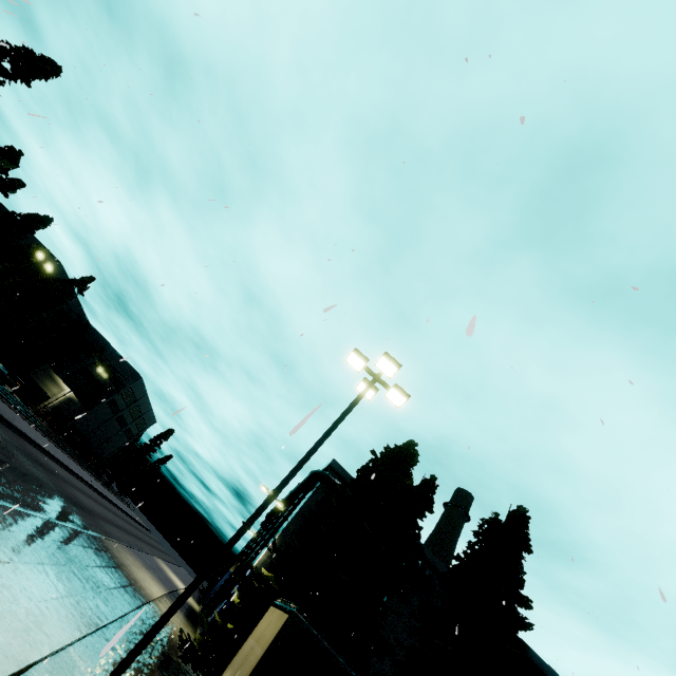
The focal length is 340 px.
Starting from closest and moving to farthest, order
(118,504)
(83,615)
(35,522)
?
(83,615), (35,522), (118,504)

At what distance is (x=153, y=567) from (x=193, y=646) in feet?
73.3

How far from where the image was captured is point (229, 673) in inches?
255

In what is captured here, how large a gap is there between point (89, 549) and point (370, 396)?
16.0 m

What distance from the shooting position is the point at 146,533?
66188 millimetres

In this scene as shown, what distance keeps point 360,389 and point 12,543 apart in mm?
10950

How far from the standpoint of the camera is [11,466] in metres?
17.1

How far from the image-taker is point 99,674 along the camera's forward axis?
8453 mm

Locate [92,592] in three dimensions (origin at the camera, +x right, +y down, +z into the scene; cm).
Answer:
(-874, 904, 1202)

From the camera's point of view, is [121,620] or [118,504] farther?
[118,504]

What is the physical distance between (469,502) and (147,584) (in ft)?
115

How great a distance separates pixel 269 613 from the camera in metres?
7.31

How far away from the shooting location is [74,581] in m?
11.3

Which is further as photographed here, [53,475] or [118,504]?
[118,504]

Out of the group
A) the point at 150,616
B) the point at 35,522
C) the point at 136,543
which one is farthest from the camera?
the point at 136,543

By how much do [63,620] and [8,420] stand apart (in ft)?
78.8

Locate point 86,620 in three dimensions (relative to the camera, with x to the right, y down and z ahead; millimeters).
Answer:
(-7214, 8092, 9680)

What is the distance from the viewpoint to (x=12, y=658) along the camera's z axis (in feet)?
19.1

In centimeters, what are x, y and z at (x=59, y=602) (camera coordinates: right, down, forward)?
(-748, 711, 909)

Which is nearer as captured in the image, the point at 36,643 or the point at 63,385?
the point at 36,643

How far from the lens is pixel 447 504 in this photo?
42.2 m

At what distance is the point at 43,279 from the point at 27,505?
3805 cm

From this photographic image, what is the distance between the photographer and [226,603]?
80.4 ft
